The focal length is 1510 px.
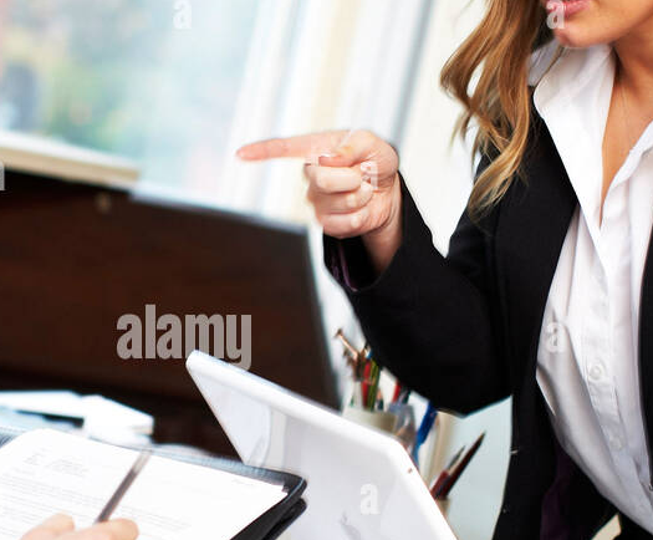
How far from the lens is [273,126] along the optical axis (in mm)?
3889

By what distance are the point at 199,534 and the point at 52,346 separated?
5.36ft

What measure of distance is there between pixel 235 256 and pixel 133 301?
245 mm

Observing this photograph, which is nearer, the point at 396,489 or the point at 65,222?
the point at 396,489

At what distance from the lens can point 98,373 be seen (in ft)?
8.93

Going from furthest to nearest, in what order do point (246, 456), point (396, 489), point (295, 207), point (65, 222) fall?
point (295, 207)
point (65, 222)
point (246, 456)
point (396, 489)

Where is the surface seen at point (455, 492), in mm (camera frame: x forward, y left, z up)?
(2513, -214, -369)

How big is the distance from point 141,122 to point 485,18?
2172mm

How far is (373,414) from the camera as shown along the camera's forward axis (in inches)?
85.8

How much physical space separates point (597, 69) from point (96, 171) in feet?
4.75

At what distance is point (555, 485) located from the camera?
5.39ft

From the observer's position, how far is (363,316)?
1569 millimetres

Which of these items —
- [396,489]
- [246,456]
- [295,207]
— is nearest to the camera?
[396,489]

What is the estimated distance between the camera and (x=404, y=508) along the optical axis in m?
1.13

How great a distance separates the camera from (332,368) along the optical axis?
2.92 metres

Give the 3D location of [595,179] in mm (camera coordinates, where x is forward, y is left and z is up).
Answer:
(1546, -265, 88)

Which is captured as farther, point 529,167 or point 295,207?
point 295,207

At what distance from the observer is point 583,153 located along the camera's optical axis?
156 cm

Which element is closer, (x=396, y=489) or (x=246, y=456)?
(x=396, y=489)

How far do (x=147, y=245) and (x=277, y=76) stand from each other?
1.12 metres

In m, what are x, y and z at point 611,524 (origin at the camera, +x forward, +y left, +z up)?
(2.87, -0.54, -0.48)

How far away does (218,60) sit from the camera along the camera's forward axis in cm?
383

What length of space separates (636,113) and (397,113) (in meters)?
2.26
